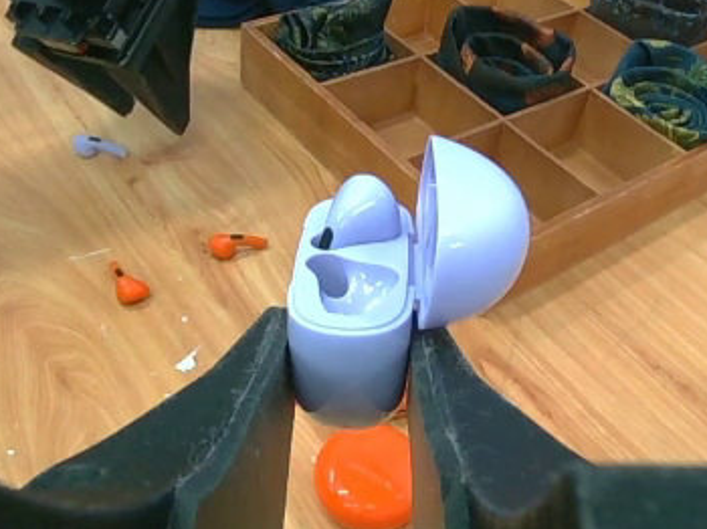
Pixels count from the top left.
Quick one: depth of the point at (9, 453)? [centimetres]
34.8 centimetres
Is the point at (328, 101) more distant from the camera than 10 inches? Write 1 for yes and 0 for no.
1
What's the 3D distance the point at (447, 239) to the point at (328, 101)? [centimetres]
37.6 centimetres
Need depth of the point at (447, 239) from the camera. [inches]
4.6 inches
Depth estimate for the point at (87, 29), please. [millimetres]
392 millimetres
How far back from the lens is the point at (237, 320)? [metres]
0.414 metres
